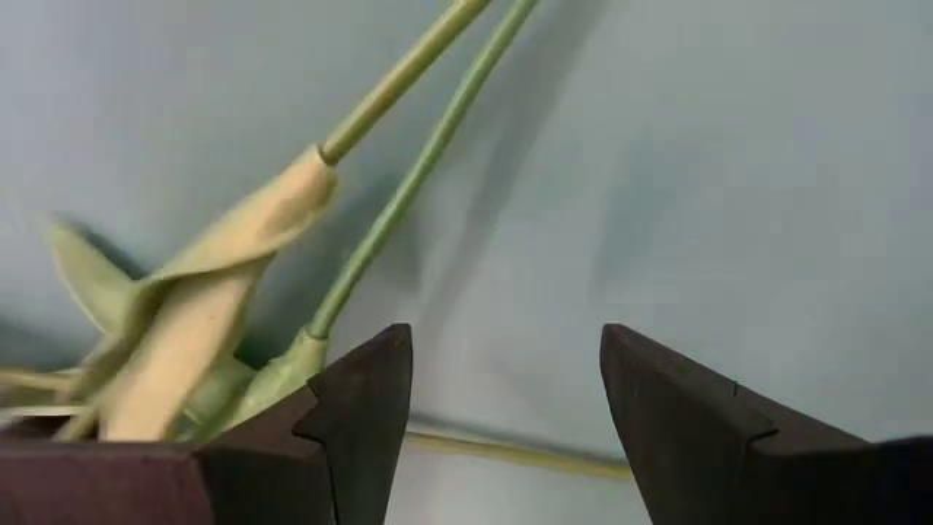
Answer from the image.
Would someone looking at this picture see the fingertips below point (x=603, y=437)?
No.
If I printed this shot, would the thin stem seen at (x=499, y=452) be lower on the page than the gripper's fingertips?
Yes.
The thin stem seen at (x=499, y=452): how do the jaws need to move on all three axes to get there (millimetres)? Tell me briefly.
It needs 1 mm to the left, 48 mm down and 20 mm forward.
